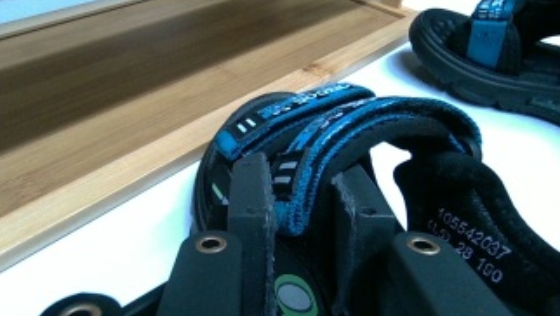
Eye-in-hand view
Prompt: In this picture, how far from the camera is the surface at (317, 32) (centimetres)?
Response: 33 cm

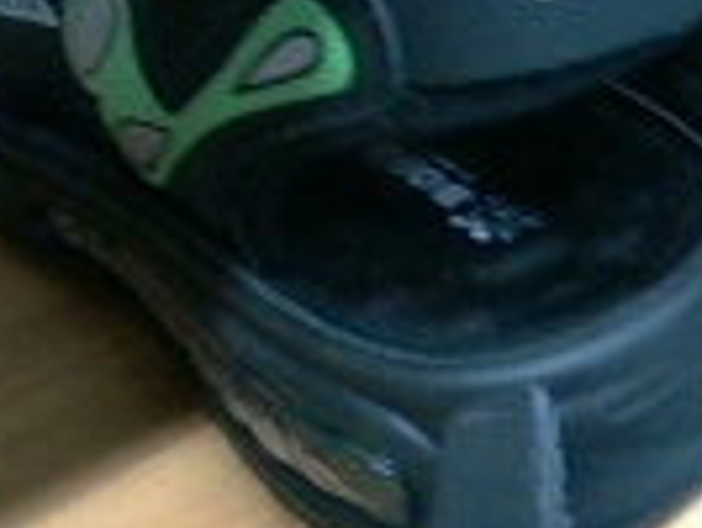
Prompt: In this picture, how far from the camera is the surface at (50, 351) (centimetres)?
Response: 19 cm

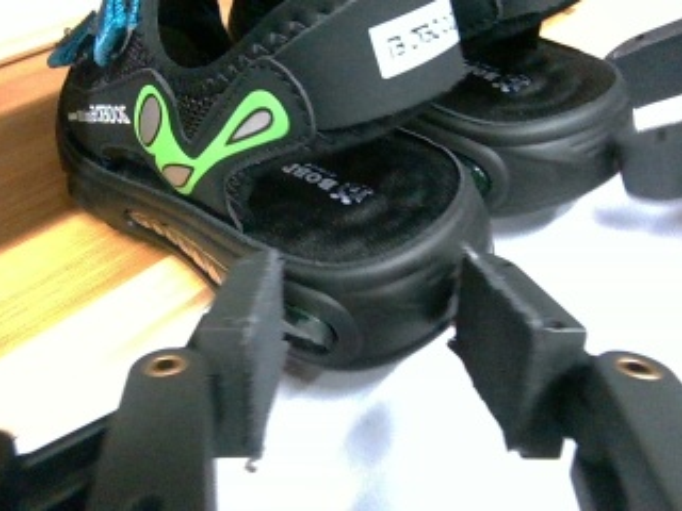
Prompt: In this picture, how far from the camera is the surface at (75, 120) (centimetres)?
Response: 15 cm

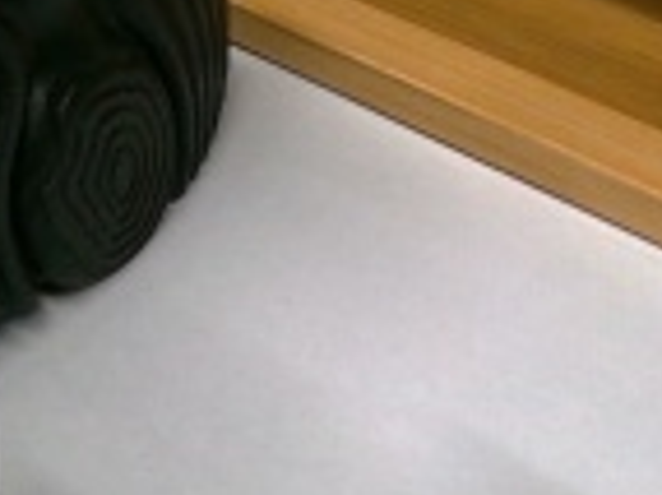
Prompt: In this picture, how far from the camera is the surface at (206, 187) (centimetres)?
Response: 19 cm

